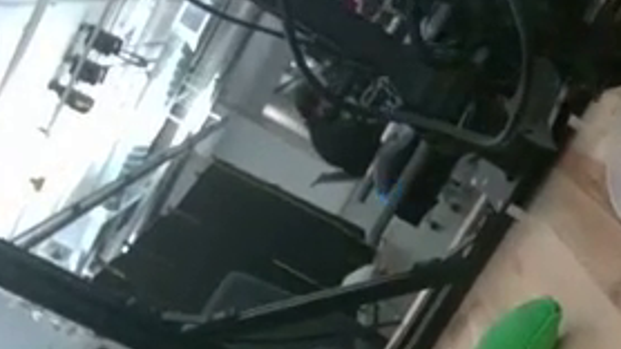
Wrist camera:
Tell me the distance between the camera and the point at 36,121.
Around 4.39 metres
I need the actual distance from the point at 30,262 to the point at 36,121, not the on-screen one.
Around 3.78 metres
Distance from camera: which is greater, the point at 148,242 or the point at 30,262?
The point at 148,242
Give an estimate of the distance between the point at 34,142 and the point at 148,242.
Around 0.79 metres
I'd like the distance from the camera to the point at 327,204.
Around 4.66 metres
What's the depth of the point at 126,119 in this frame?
Around 4.50 metres
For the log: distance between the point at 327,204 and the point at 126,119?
Around 1.24 metres
